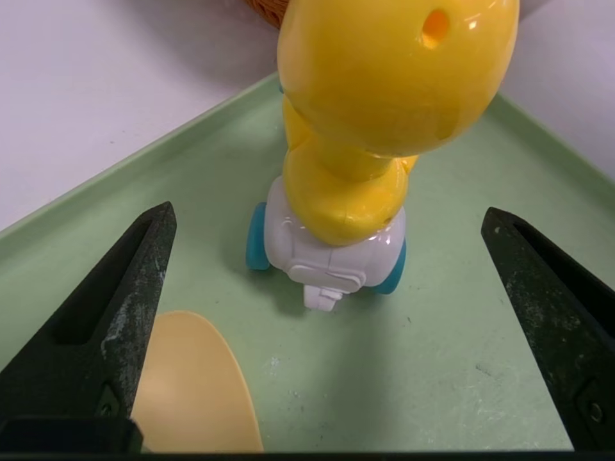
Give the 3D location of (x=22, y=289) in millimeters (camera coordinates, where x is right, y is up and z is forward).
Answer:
(-107, -22, 150)

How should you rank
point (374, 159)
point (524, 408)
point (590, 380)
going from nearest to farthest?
point (590, 380) < point (374, 159) < point (524, 408)

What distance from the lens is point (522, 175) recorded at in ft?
0.663

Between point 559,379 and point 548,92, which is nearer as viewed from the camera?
point 559,379

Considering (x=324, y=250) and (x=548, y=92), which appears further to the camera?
(x=548, y=92)

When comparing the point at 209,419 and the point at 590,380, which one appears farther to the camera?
the point at 209,419

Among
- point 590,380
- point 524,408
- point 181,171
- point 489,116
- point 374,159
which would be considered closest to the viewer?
point 590,380

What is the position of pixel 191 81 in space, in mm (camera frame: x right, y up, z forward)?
(-59, 76, 208)

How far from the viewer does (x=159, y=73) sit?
208mm

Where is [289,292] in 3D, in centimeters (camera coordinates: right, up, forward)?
(-0.7, -2.4, 16.2)

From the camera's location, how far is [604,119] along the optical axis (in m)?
0.227

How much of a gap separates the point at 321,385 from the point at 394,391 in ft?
0.088

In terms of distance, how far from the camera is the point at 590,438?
3.08 inches

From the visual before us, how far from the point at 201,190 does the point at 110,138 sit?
5.2 centimetres

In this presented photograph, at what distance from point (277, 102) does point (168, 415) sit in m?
0.147

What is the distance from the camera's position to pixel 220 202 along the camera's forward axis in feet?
0.578

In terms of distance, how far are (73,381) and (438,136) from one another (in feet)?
0.274

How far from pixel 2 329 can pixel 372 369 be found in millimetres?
134

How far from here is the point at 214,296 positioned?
158mm

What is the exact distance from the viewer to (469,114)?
87 mm

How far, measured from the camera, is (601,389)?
75 mm

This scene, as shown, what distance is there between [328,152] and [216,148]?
0.086 m

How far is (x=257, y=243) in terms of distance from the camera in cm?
14.6
